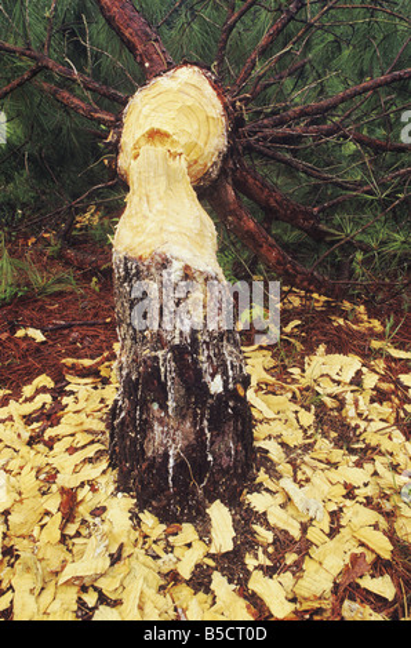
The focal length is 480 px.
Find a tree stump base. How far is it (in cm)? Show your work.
Position in the image: (177, 399)
Edges: (157, 252), (193, 517)
Apparent size = sqrt((193 - 157)**2 + (517 - 252)**2) = 267 px
Real size ~ 43.0 cm
Distance from the camera = focal length * real size / apparent size = 480 * 43.0 / 267 = 77.3 cm
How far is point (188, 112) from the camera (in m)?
0.85
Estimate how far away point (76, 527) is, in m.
0.78
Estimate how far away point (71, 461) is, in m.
0.88
